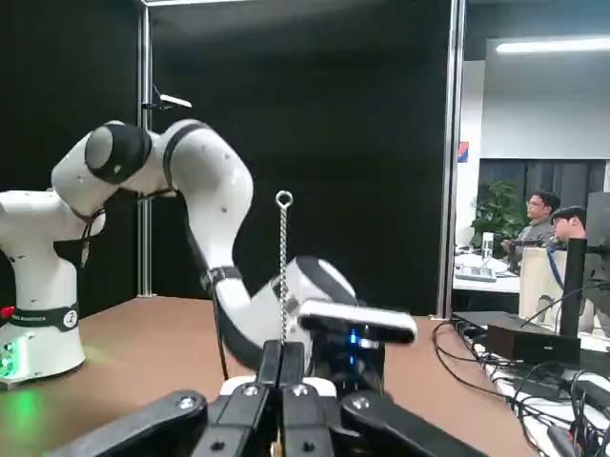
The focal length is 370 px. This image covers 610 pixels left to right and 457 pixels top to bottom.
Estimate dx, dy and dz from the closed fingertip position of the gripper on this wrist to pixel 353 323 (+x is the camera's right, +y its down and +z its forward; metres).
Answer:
(0.051, 0.030, 0.178)

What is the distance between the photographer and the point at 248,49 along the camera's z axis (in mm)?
1342

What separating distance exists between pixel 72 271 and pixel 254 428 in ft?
2.896

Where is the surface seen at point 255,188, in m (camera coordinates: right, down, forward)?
(-0.187, -0.153, 1.374)

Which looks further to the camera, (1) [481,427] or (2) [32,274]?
(2) [32,274]

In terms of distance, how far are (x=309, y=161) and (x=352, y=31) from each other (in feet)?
1.549

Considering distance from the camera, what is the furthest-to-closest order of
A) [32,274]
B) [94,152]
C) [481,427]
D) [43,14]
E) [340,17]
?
[340,17] > [43,14] > [32,274] > [481,427] > [94,152]

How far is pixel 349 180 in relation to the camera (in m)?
1.324

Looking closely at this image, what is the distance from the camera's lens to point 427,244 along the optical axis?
1.300 m

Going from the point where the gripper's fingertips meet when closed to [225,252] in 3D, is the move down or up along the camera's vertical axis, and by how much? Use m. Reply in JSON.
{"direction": "up", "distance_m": 0.025}

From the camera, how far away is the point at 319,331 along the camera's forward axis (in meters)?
0.337

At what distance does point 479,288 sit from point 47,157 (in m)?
1.892

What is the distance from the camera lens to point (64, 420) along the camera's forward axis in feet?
2.078

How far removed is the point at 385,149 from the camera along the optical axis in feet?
4.265

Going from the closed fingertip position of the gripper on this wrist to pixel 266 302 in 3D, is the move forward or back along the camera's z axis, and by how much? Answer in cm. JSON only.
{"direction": "forward", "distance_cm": 27.3}

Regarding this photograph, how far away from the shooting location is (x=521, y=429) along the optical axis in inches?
25.71

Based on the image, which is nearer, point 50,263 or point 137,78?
point 50,263

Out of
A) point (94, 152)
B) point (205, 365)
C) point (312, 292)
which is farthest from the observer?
point (205, 365)

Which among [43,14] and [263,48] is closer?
[43,14]

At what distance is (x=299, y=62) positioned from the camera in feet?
4.322

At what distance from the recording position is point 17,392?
2.355 ft

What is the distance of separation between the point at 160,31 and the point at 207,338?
114.8 cm

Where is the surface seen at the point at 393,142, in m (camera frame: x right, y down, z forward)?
(0.305, -0.309, 1.295)

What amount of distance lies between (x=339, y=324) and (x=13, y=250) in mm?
729

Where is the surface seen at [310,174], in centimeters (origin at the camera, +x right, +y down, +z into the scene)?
(1.5, -20.1, 134.2)

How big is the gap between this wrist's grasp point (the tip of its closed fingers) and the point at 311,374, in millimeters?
192

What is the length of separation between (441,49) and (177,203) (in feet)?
3.604
